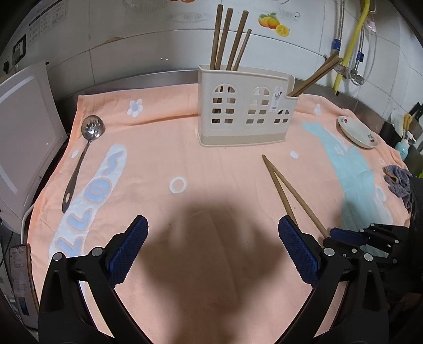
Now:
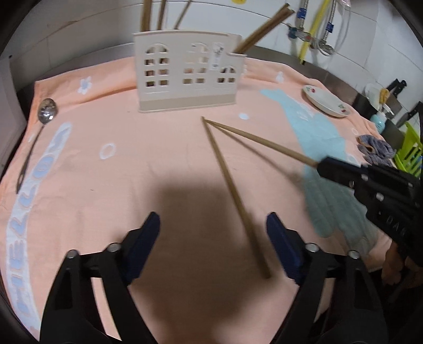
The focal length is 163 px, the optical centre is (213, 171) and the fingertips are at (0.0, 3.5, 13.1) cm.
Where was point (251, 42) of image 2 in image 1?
[305, 86]
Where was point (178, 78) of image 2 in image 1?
[242, 118]
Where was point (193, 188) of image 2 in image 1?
[266, 227]
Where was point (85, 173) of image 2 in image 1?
[156, 206]
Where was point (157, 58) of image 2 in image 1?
[225, 97]
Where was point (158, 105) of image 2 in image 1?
[220, 141]
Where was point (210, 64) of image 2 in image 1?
[270, 107]
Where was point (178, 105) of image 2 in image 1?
[238, 142]
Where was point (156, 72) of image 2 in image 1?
[223, 111]
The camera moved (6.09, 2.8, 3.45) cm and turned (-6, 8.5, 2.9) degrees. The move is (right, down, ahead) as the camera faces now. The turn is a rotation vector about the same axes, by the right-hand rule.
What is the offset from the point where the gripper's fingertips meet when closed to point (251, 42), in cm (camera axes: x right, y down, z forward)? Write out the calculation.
Same point in image 1: (305, 86)
Lens distortion: too large to triangulate
Depth ≈ 20.1 cm
Right of the camera ≈ 6.4 cm
Down from the camera ≈ -21.3 cm
Offset = (right, down, depth) - fingertips = (6.4, -21.3, 20.1) - (0.0, 3.5, 13.1) = (6.4, -24.8, 7.0) cm
Between the fingers? no
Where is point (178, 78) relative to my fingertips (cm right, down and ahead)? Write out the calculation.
Same point in image 1: (242, 118)
Lens distortion: too large to triangulate
Depth ≈ 22.8 cm
Right of the camera ≈ -5.5 cm
Down from the camera ≈ -14.9 cm
Offset = (right, down, depth) - fingertips = (-5.5, -14.9, 22.8) - (0.0, 3.5, 13.1) = (-5.5, -18.4, 9.7) cm
Between the fingers? no
